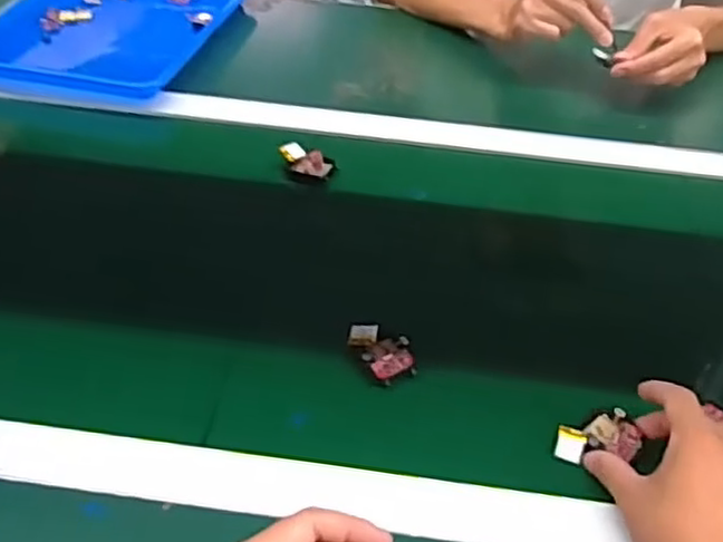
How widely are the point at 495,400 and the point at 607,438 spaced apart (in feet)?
0.263

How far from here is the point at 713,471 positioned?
1.359 feet

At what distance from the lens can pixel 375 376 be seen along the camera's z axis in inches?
21.62

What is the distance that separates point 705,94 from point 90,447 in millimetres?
928

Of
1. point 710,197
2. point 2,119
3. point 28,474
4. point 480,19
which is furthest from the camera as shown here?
point 2,119

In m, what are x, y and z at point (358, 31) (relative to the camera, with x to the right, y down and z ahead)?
(-0.003, -0.327, 1.033)

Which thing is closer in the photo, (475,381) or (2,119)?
(475,381)

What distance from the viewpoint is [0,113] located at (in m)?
1.342

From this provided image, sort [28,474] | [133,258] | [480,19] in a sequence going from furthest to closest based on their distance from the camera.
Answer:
1. [133,258]
2. [480,19]
3. [28,474]

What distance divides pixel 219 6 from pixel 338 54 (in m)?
0.170

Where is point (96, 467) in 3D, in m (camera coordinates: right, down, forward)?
(-0.176, 0.131, 0.512)

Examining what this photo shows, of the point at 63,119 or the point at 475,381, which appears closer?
the point at 475,381

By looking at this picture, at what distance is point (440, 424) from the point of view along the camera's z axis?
538mm

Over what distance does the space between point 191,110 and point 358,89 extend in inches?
7.19

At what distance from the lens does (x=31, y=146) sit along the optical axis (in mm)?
1379

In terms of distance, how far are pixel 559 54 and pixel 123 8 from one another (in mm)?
573

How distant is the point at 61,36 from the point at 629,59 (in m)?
0.660

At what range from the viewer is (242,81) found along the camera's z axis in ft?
3.427

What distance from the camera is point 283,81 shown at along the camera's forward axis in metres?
1.057

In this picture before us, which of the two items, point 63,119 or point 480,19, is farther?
point 63,119

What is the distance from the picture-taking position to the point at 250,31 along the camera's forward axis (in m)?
1.019

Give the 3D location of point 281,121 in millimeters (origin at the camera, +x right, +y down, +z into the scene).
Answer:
(-86, -162, 821)

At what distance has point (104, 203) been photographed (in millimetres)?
1489
